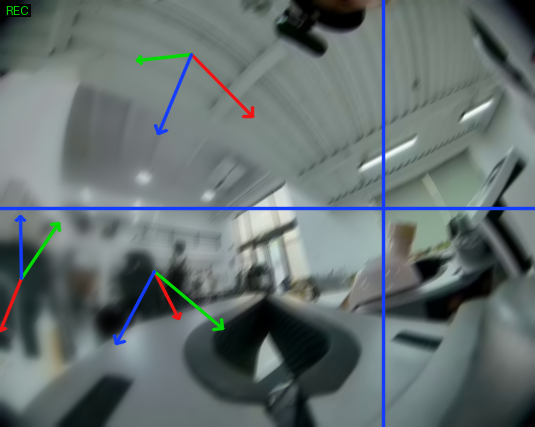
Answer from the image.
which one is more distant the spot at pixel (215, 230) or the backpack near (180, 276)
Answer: the spot at pixel (215, 230)
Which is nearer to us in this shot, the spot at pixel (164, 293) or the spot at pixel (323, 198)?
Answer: the spot at pixel (164, 293)
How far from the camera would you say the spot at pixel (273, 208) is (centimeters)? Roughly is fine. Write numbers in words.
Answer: six hundred two centimetres
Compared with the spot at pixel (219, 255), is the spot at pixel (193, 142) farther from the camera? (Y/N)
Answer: N
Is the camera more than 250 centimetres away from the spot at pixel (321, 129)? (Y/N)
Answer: N
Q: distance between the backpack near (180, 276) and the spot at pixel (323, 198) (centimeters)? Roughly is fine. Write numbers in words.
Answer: three hundred fifty-six centimetres
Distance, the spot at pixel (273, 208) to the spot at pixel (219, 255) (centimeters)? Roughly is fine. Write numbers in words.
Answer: three hundred seventy-six centimetres
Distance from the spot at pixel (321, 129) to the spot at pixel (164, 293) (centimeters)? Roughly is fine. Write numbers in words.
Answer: three hundred thirty-eight centimetres
